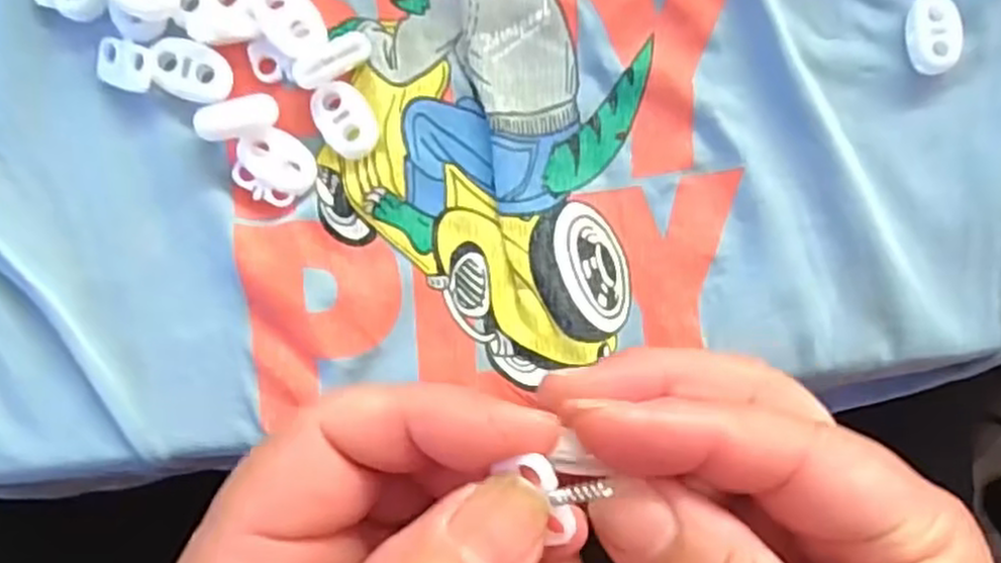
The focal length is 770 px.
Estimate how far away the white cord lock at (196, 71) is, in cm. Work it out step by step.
Endpoints: (152, 75), (233, 75)
Actual size ≈ 2.2 cm
Apparent size = 233 − 152 = 81 px
Distance from the camera = focal length × actual size / apparent size = 770 × 2.2 / 81 = 20.9 cm
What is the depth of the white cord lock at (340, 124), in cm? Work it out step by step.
Endpoints: (323, 84), (364, 155)
Actual size ≈ 2.3 cm
Apparent size = √((364 − 323)² + (155 − 84)²) = 82 px
Distance from the camera = focal length × actual size / apparent size = 770 × 2.3 / 82 = 21.6 cm
